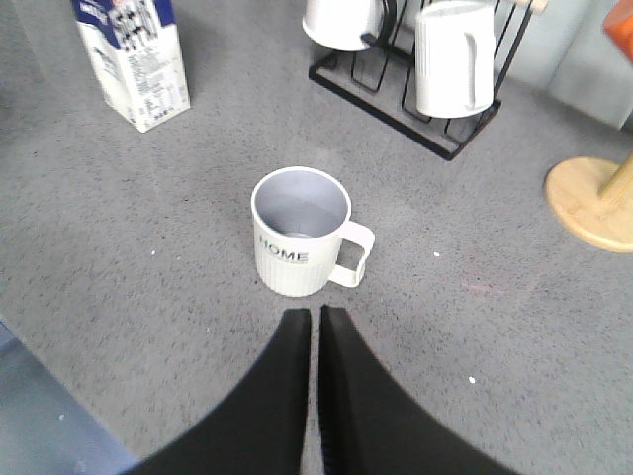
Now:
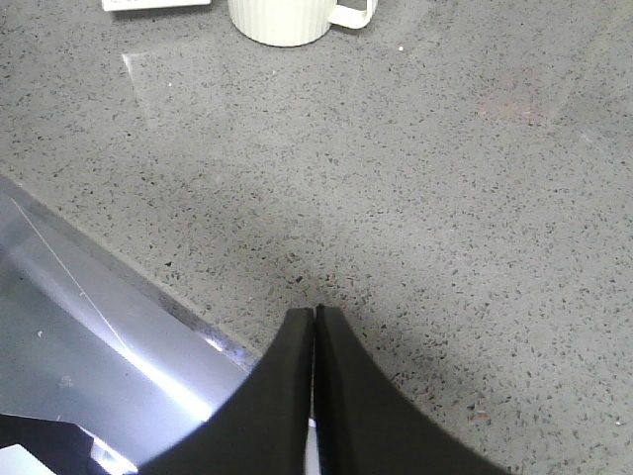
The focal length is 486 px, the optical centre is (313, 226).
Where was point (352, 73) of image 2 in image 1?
hidden
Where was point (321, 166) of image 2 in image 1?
hidden
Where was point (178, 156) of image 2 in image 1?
[208, 398]
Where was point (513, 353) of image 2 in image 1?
out of view
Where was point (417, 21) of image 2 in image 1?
[397, 272]
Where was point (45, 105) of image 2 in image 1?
[119, 346]
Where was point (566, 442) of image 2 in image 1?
out of view
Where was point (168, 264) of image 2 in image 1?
out of view
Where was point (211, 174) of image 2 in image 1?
hidden
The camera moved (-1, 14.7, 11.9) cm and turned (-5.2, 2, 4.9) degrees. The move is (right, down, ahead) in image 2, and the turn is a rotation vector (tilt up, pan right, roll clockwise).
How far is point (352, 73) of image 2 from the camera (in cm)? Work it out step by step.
Match in image 1: hidden, so can't triangulate
Estimated depth ≈ 32.8 cm
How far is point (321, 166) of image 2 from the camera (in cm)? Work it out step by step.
Match in image 1: hidden, so can't triangulate
Estimated depth ≈ 28.3 cm
